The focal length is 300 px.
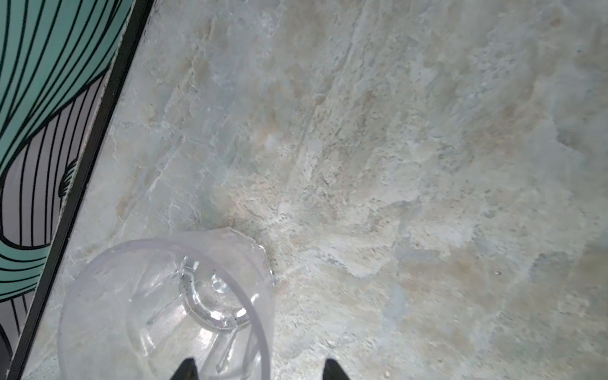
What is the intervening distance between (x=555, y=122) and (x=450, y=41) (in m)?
0.068

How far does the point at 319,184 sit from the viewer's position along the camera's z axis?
0.613 ft

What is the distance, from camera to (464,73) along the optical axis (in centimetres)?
18.2

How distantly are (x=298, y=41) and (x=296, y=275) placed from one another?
136 millimetres

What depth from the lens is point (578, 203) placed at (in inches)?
7.19

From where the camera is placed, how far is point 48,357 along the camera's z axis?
0.199 meters

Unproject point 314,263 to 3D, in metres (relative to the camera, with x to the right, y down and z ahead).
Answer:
(0.005, 0.044, 0.188)

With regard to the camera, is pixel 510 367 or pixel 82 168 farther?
pixel 82 168

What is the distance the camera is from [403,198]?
0.185 meters

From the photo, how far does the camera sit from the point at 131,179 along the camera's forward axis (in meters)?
0.191

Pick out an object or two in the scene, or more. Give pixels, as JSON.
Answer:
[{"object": "clear tumbler", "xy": [140, 297]}]

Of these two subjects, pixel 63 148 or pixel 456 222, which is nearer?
pixel 456 222

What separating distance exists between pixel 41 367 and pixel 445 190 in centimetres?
31.3

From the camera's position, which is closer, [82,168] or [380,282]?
[380,282]

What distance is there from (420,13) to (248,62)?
10.1cm

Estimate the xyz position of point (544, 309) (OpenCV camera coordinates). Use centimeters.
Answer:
(13.1, 6.3, 18.5)

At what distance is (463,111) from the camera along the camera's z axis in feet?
0.600

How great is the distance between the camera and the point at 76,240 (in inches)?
7.60
